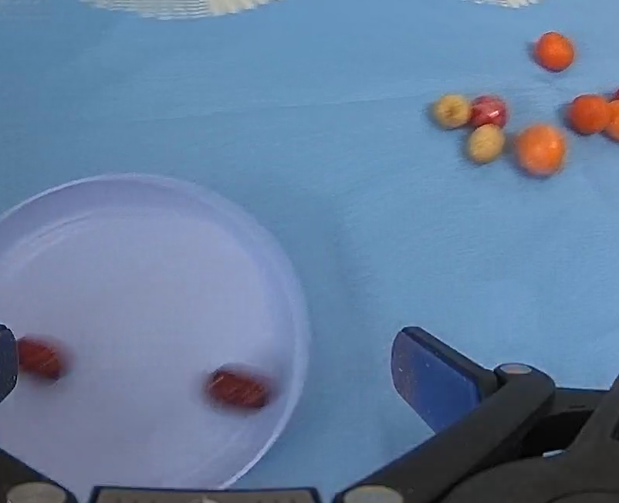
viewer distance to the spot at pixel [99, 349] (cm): 29.4
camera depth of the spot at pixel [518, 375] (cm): 10.4
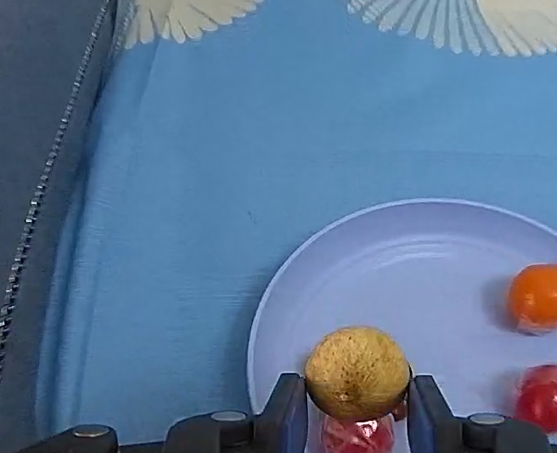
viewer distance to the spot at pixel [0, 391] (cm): 24.4
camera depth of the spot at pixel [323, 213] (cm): 36.1
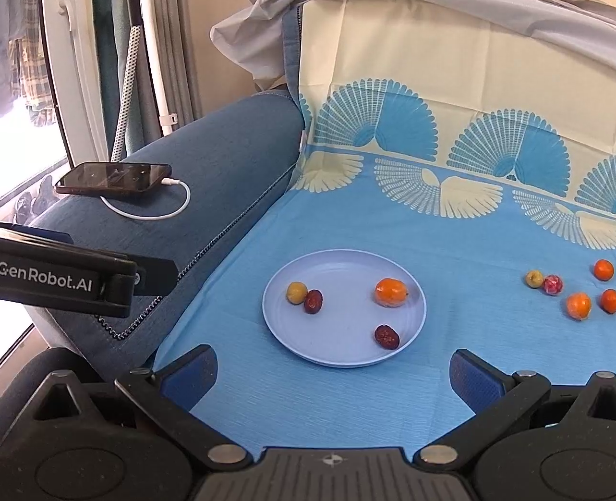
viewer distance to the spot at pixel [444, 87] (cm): 63.9
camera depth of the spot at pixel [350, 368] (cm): 37.3
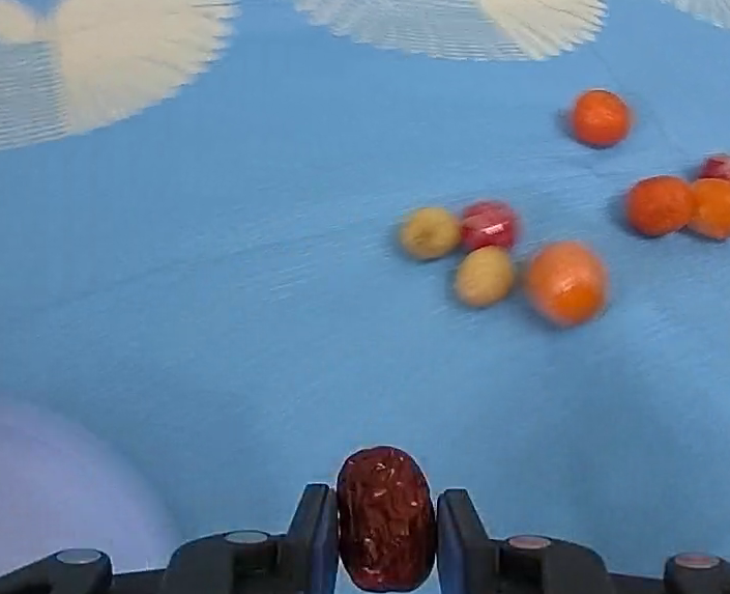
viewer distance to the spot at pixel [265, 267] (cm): 37.0
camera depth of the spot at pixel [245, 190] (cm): 40.1
